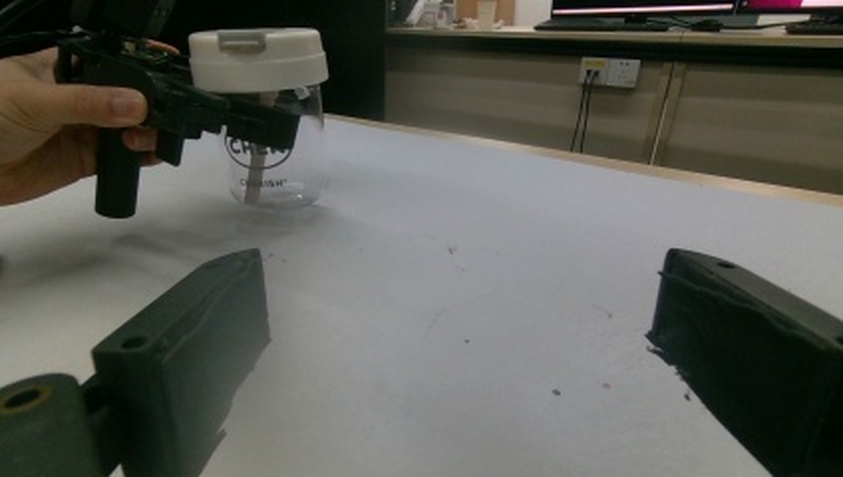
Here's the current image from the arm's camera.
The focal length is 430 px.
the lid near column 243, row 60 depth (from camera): 10 inches
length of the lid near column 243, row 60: 3 inches
